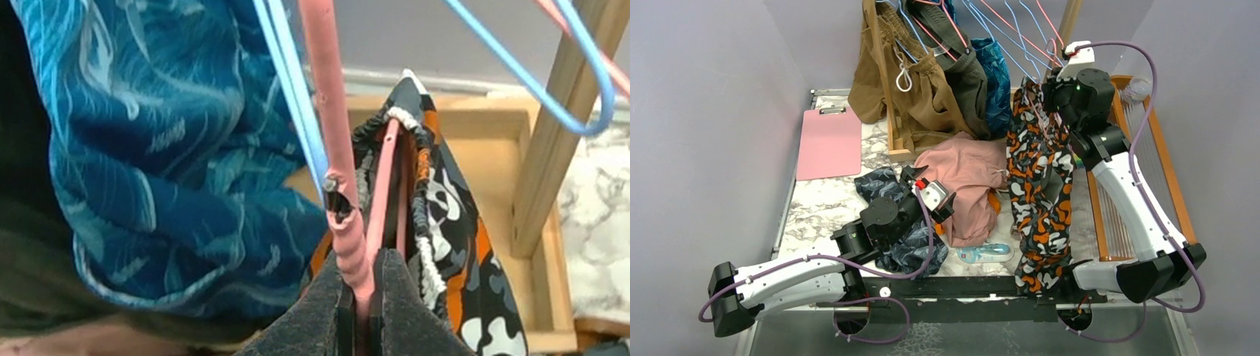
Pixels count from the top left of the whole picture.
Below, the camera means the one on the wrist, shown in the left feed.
* **the spot at column 231, row 127 z-depth:** 0.270 m.
* **range to the spot at column 549, row 312:** 0.455 m.
* **depth at the spot at column 192, row 164:** 0.239 m.
* **camera proximity the spot at column 126, row 266 vs the spot at column 392, row 285:** The spot at column 392, row 285.
* **estimated depth of the spot at column 477, row 123:** 0.571 m.
